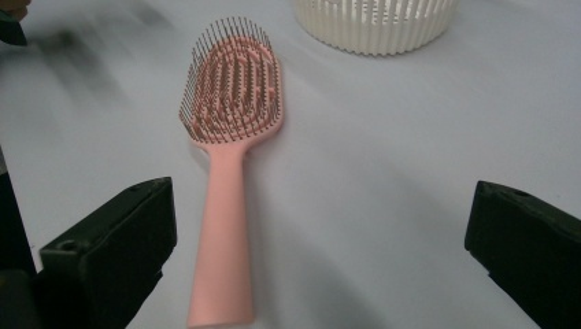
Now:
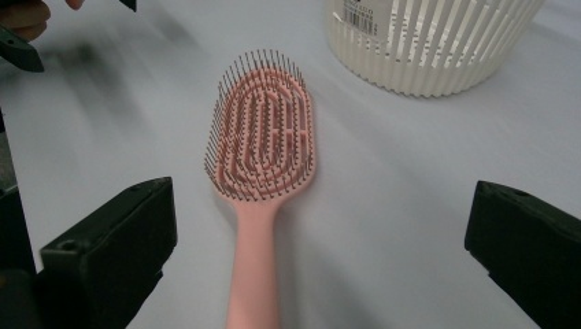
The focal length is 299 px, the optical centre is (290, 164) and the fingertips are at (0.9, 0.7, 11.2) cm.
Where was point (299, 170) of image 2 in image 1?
[267, 118]
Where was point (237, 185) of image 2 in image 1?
[211, 133]
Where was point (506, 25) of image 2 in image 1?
out of view
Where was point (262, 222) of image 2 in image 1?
[232, 158]
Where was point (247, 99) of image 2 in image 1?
[219, 64]
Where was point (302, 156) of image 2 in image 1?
[269, 108]
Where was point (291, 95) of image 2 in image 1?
[259, 58]
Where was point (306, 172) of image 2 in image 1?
[273, 119]
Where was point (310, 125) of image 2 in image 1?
[277, 83]
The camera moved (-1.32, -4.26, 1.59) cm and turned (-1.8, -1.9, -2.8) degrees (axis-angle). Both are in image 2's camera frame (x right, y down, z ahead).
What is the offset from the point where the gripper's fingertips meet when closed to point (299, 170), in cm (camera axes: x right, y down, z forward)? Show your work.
In image 1: (267, 118)
Lens distortion: small
With the camera's turn undone = (267, 118) rotated by (1.8, 1.9, 2.8) degrees = (279, 108)
Shift in y = 108 - 170 = -62 px
Pixels from centre = 108 - 164 = -56 px
Depth = (focal length × move down - pixels from centre × move ahead) / shift = (299 × (-4.26) - (-56) × 1.59) / (-62) = (-1273.74 - (-89.04)) / (-62) = -1184.7 / (-62) = 19.1 cm
Right of the camera = (x - centre x) × depth / focal length = (299 - 290) × 19.1 / 299 = 0.6 cm
Down from the camera = (y - centre y) × depth / focal length = (170 - 164) × 19.1 / 299 = 0.4 cm
From the fingertips = (right, down, depth) - fingertips = (0.6, 0.4, 19.1) - (0.9, 0.7, 11.2) = (-0.3, -0.3, 7.9) cm
Would the fingertips close on that exact spot? no
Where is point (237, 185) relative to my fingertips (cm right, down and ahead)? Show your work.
In image 1: (211, 133)
Lens distortion: small
With the camera's turn undone = (211, 133) rotated by (1.8, 1.9, 2.8) degrees = (223, 120)
Shift in y = 120 - 185 = -65 px
Pixels from centre = 120 - 164 = -44 px
Depth = (focal length × move down - pixels from centre × move ahead) / shift = (299 × (-4.26) - (-44) × 1.59) / (-65) = (-1273.74 - (-69.96)) / (-65) = -1203.78 / (-65) = 18.5 cm
Right of the camera = (x - centre x) × depth / focal length = (237 - 290) × 18.5 / 299 = -3.3 cm
Down from the camera = (y - centre y) × depth / focal length = (185 - 164) × 18.5 / 299 = 1.3 cm
From the fingertips = (right, down, depth) - fingertips = (-3.3, 1.3, 18.5) - (0.9, 0.7, 11.2) = (-4.2, 0.6, 7.3) cm
Would the fingertips close on that exact spot? no
